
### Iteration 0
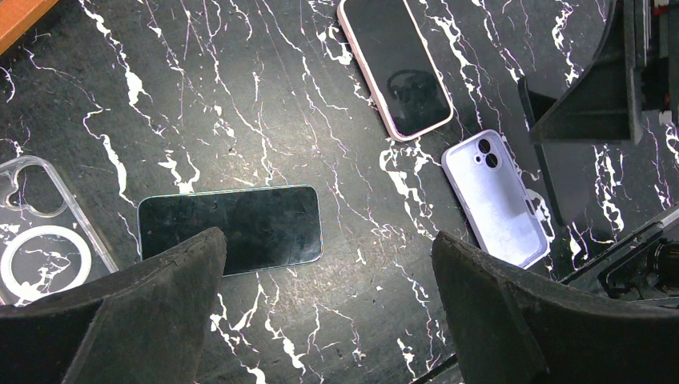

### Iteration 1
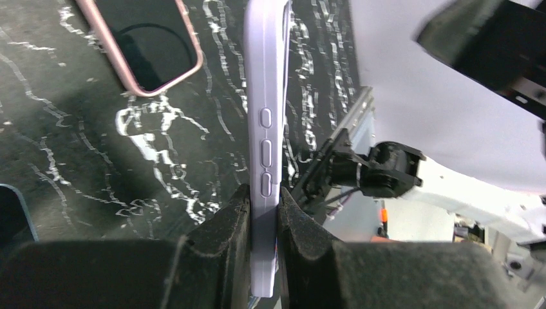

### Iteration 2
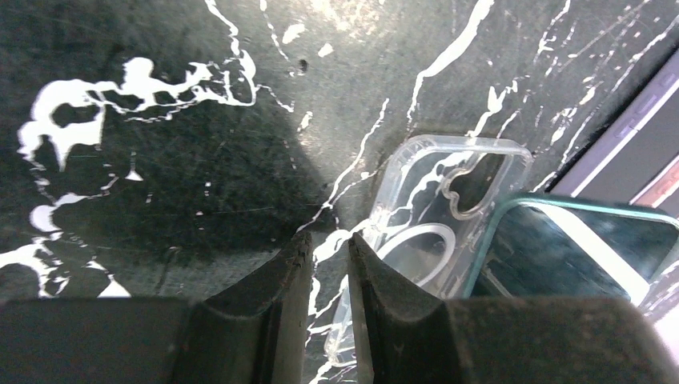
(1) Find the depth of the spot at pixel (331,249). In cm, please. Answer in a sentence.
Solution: Along the camera's viewing axis, the spot at pixel (331,249) is 16.0 centimeters out.
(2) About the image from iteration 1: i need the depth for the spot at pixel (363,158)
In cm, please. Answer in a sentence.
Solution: Seen from the camera, the spot at pixel (363,158) lies at a depth of 48.4 centimeters.
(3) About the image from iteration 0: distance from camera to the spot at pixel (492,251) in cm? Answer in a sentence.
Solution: Seen from the camera, the spot at pixel (492,251) lies at a depth of 36.3 centimeters.
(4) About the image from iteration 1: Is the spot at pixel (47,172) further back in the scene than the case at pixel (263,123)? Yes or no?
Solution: yes
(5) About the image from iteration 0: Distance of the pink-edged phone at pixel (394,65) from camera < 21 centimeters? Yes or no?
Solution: no
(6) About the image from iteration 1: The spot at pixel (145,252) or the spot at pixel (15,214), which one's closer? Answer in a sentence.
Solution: Comparing how far the spot at pixel (15,214) and the spot at pixel (145,252) are from the camera, the nearer is the spot at pixel (145,252).
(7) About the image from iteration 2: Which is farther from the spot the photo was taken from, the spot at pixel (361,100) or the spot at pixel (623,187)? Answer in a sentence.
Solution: For the spot at pixel (361,100) versus the spot at pixel (623,187), the deeper object is the spot at pixel (623,187).
